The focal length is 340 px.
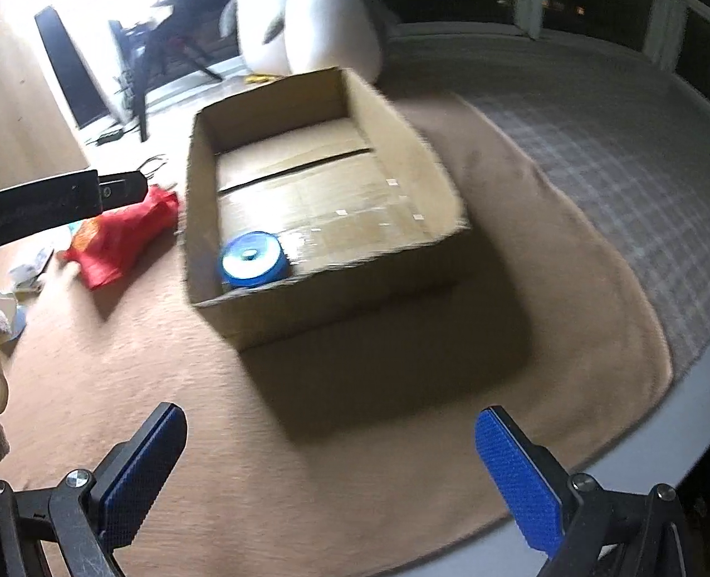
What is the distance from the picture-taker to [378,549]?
0.149m

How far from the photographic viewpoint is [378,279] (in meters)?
0.184

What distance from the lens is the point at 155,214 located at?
0.863 feet

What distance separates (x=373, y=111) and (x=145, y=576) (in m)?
0.409

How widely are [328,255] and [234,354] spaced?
9.7 centimetres

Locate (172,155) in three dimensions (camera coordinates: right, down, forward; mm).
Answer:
(-227, -174, 370)

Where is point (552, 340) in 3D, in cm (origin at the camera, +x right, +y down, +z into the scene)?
(13.4, 3.3, 20.4)

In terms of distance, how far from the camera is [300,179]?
0.300 metres

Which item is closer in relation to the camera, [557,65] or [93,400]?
[93,400]

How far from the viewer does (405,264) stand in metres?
0.181

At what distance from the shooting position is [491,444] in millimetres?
95

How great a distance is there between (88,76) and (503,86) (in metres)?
0.697

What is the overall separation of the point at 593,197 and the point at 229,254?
0.340 m

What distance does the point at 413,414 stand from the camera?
0.190m

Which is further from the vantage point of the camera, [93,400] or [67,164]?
[67,164]

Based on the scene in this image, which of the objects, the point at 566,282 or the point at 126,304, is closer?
the point at 566,282

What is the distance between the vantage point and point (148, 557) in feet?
0.467
